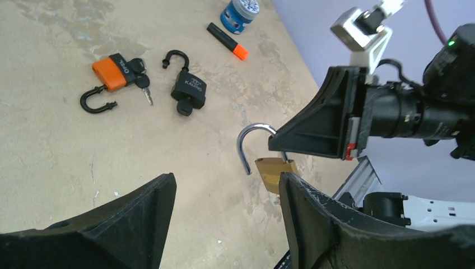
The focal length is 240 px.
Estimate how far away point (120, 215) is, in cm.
8.1
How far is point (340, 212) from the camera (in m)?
0.083
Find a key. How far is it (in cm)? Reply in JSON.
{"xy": [135, 63], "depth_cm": 36.5}
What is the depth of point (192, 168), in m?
0.382
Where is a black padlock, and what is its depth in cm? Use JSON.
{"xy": [189, 89], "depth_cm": 39.5}
